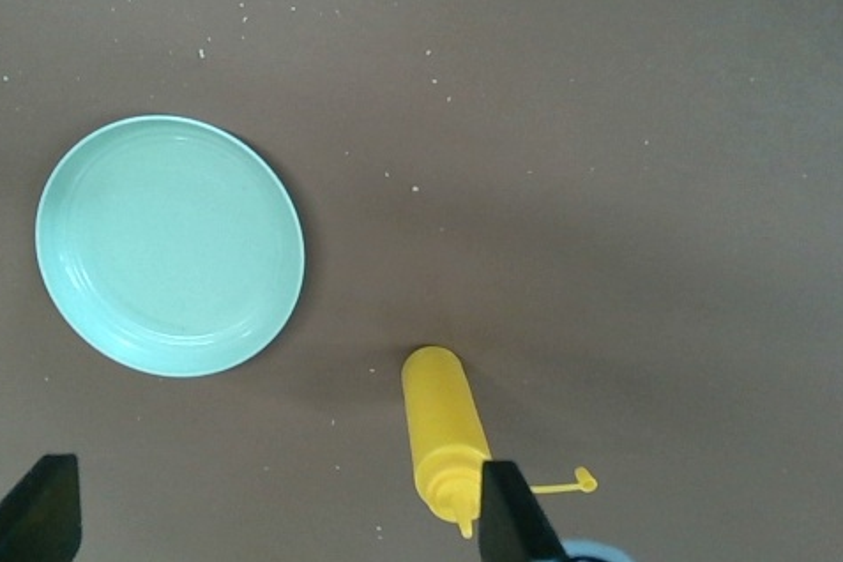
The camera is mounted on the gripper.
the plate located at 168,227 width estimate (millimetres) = 198
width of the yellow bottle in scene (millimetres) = 47
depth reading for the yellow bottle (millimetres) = 416
